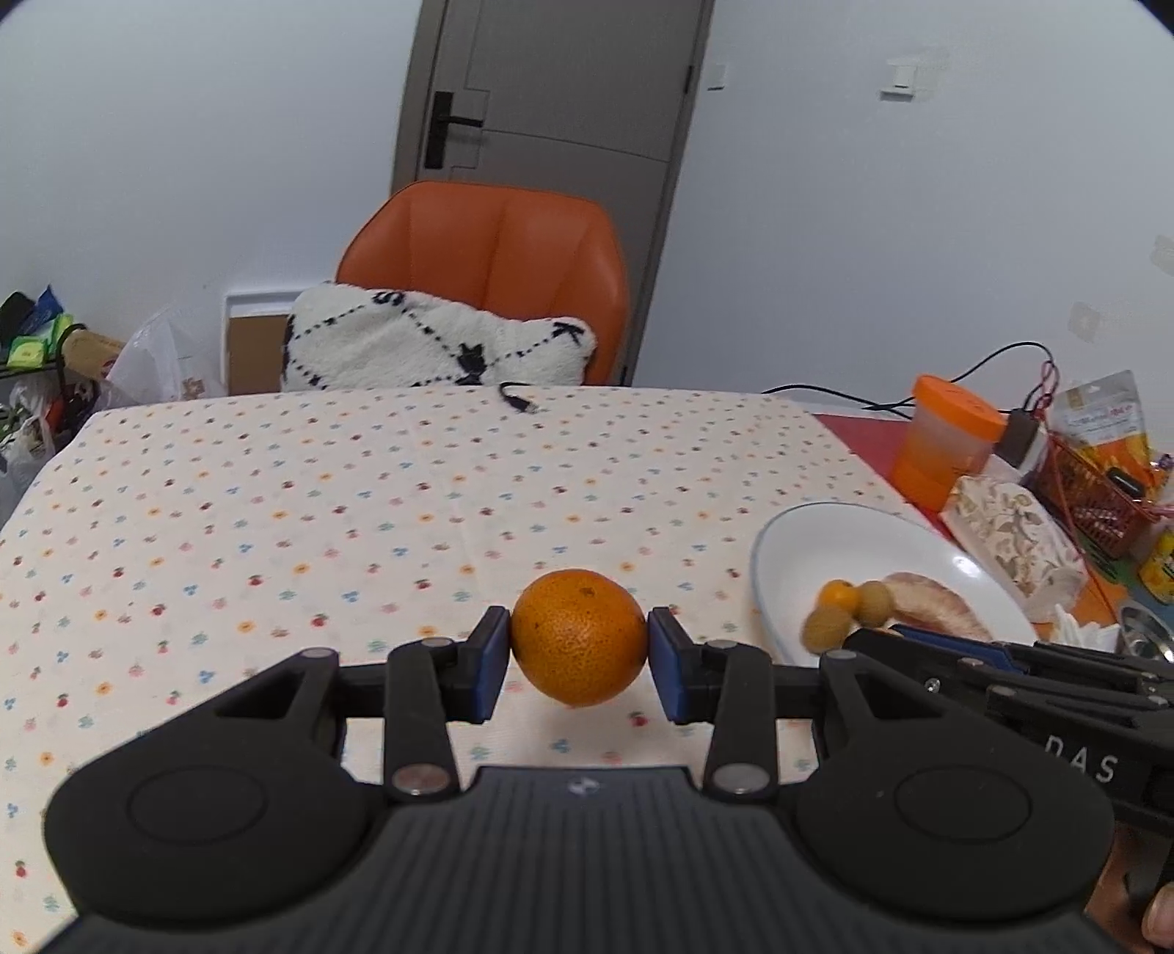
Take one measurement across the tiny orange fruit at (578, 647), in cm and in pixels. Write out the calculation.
Real size: about 3.9 cm
Edges: (578, 569), (578, 706)
Size in pixels = 706 - 569 = 137 px
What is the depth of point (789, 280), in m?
1.183
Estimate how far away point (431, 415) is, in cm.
41.4
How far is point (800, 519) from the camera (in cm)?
30.9
